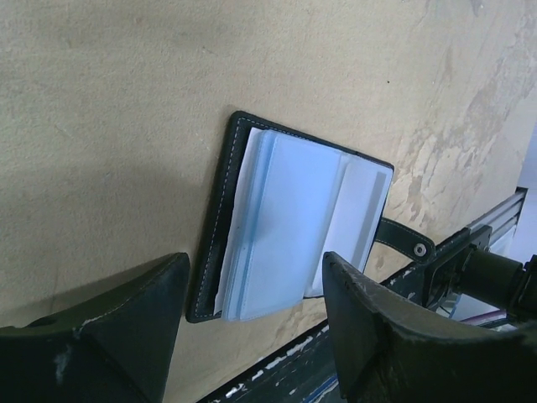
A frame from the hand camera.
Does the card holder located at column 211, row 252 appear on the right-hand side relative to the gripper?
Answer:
No.
